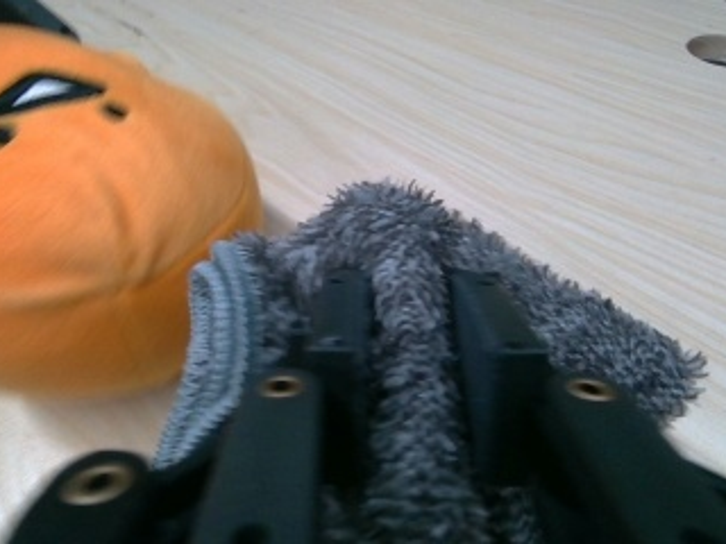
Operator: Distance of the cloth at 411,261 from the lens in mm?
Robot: 103
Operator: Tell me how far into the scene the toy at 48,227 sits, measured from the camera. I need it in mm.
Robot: 118
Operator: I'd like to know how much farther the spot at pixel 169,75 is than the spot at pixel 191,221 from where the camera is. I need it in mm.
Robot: 213
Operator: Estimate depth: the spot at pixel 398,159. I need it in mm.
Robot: 269
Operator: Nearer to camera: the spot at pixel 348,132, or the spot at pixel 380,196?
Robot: spot at pixel 380,196
